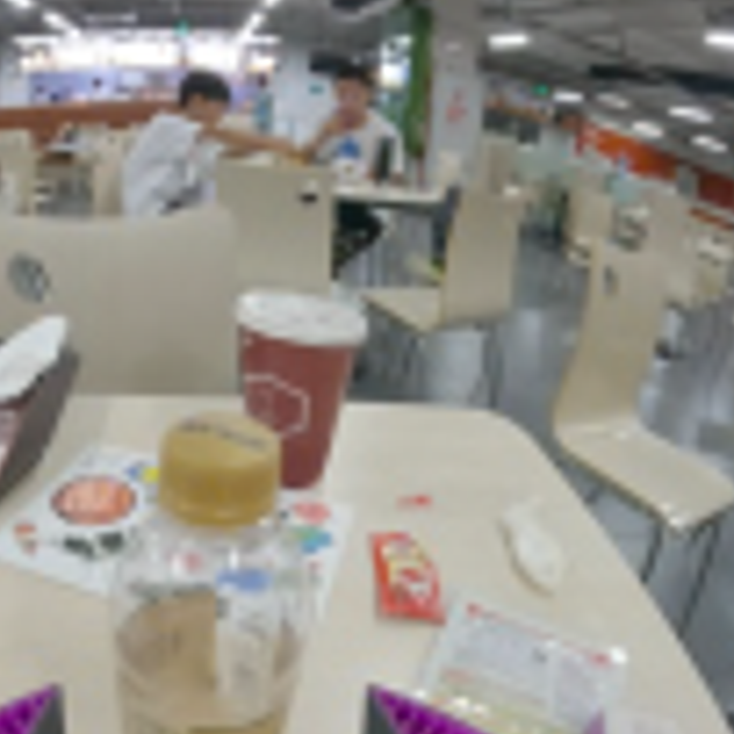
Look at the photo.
depth check: the small red-and-white packet at (406, 579) vs the person at (176, 154), which is farther
Answer:
person
Do you think the red paper cup at (298, 377) or the spot at (564, 500) is closer to the camera?
Answer:
red paper cup at (298, 377)
From the camera's viewpoint, is the spot at (118, 17) closer in than the spot at (320, 277)? Reply YES or NO.
Answer:
NO
From this vantage point, how far off is the spot at (507, 305), in cm? Leave out the unit.
Answer:
206.3
The spot at (406, 572) — depth, in cm? Leave out the unit.
Answer:
38.8
